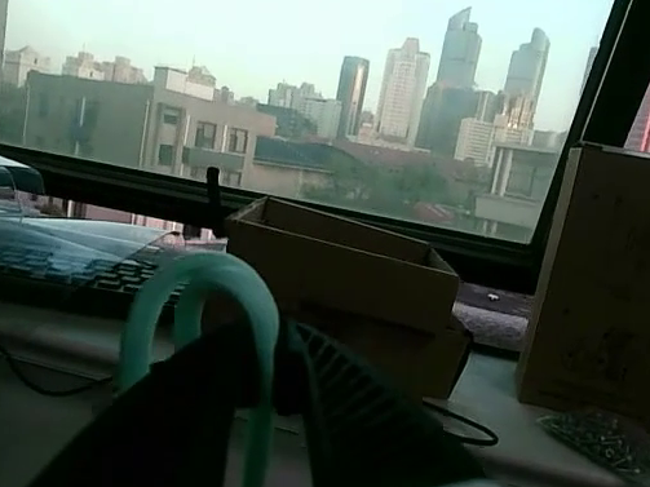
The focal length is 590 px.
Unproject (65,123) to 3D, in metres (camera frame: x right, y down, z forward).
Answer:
(-0.381, -0.176, 0.841)

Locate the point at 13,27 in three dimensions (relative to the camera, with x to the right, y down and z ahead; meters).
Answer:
(-0.446, -0.309, 0.816)

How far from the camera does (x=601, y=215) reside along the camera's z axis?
43.9cm

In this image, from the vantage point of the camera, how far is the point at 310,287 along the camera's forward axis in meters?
0.424

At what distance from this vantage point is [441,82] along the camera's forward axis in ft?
2.576

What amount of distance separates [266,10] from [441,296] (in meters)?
0.521

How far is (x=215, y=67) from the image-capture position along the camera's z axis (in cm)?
80.4

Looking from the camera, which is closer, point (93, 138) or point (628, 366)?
point (628, 366)

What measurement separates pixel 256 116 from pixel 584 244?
19.78 inches

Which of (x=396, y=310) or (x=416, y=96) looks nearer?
(x=396, y=310)

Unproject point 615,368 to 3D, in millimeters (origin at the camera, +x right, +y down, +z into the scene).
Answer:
(220, 95, 460)

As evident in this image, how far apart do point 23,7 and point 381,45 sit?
19.97 inches

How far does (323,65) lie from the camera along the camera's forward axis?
2.603ft

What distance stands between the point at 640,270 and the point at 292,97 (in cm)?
50.8

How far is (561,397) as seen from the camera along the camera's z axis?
472 mm

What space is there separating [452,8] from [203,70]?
342 mm

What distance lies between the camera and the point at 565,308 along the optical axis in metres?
0.459

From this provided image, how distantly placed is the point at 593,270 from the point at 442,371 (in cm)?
13.5

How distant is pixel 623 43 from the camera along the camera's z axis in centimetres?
73.1

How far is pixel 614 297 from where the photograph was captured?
44.9 centimetres
